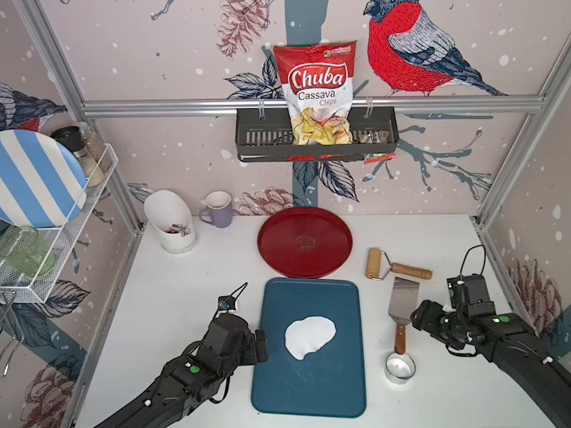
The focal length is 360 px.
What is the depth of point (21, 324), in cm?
77.5
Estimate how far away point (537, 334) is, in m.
1.01
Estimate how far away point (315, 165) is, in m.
1.14
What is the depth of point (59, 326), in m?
0.89
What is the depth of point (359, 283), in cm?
108.2
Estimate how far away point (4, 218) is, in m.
0.70
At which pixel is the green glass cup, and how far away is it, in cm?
(22, 246), 71.9 cm
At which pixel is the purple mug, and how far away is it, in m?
(218, 210), 1.164 m
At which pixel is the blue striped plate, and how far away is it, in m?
(27, 178), 0.741 m
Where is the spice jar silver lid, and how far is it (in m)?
(94, 146), 0.869 m
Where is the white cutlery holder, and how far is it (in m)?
(169, 211), 1.099 m
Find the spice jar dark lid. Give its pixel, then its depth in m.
(73, 138), 0.802 m
